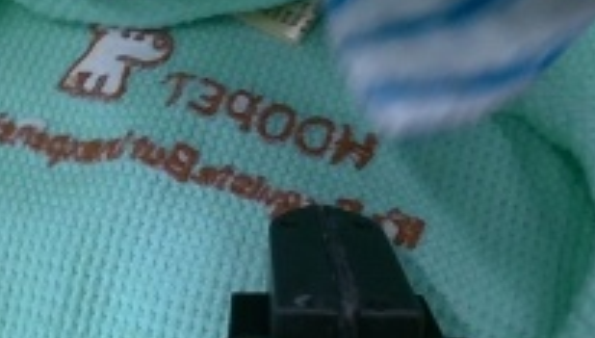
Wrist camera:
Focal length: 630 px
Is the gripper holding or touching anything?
Nothing clearly held; possibly touching the fabric
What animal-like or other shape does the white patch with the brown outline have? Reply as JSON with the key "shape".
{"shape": "four-legged animal"}
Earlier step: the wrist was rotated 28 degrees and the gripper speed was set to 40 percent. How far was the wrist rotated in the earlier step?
28 degrees
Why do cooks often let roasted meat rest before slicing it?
Resting helps the meat keep more of its juices when it is cut.
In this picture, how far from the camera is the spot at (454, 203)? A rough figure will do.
121 millimeters
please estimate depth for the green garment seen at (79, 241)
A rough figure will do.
116 millimeters
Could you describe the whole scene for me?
A mint green textured fabric fills most of the view, with brown embroidered lettering and a small white animal design on it. A blurry blue and white striped piece of cloth hangs in at the top right. A dark gripper part reaches in from the bottom edge.
